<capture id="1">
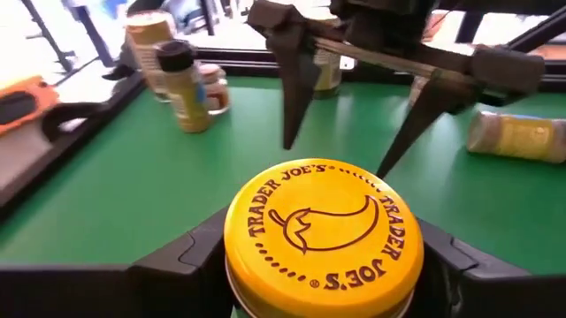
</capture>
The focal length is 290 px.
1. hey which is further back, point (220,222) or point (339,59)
point (339,59)
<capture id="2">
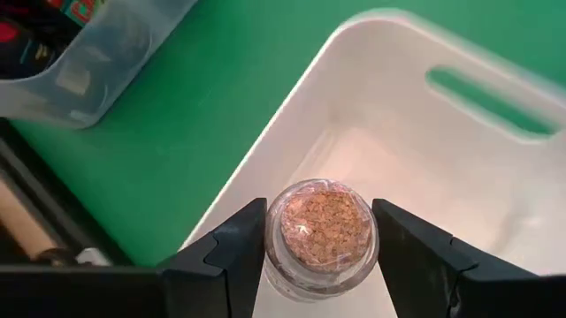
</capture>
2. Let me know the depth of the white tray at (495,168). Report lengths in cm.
~17.7 centimetres
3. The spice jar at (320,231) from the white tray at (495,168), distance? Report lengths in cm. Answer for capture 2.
~15.1 centimetres
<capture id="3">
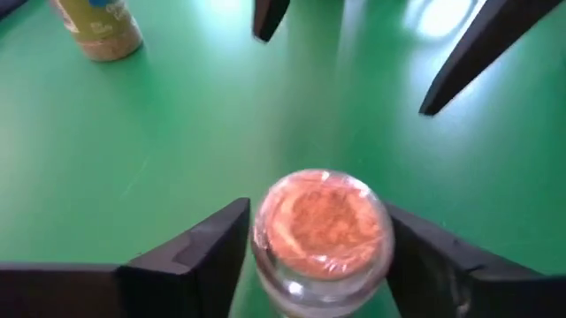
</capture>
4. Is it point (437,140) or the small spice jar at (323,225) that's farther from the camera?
point (437,140)
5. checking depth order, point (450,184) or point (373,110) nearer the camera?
point (450,184)
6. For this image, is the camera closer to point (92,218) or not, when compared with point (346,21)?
yes
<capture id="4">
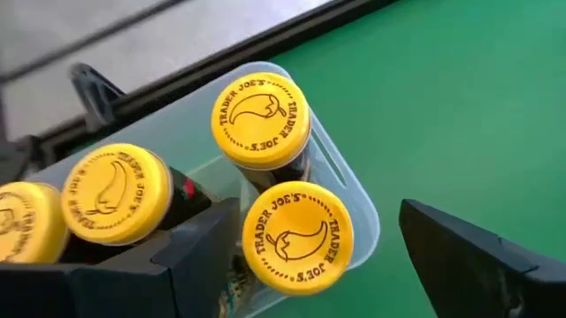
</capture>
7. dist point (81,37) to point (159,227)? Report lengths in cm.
~173.9 centimetres
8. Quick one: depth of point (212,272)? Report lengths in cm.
~7.8 centimetres
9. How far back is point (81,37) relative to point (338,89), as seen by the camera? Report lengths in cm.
~116.0 centimetres
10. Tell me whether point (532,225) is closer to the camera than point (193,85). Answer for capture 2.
yes
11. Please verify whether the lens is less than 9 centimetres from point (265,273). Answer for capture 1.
yes
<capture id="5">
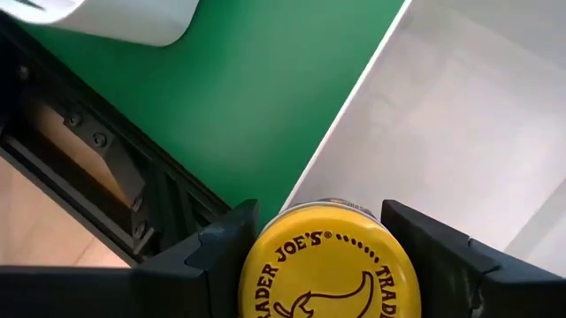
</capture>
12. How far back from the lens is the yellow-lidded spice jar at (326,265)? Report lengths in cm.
~7.2 centimetres
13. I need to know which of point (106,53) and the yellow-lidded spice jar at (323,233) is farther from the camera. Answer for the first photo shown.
point (106,53)
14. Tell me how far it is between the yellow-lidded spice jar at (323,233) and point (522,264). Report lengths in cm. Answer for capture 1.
~24.8 centimetres
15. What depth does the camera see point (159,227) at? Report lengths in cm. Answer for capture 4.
~13.9 centimetres
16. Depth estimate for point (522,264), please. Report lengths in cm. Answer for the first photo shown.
~22.7 centimetres
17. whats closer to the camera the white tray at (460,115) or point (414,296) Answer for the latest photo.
point (414,296)
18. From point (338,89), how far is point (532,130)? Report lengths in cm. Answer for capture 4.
~16.3 centimetres
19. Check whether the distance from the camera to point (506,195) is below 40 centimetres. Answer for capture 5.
yes
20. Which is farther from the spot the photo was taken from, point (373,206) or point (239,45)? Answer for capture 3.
point (239,45)
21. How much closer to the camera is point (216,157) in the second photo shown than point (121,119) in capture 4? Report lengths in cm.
6.3 centimetres
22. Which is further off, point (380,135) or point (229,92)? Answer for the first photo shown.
point (229,92)
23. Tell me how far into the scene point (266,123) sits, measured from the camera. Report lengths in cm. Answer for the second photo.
~20.2 centimetres
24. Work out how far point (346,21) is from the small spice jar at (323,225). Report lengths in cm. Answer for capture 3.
~21.4 centimetres
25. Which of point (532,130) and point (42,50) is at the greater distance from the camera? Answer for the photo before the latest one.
point (42,50)
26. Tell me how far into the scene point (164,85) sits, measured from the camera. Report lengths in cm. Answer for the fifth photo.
~19.3 centimetres
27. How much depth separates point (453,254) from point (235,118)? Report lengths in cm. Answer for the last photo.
~12.5 centimetres
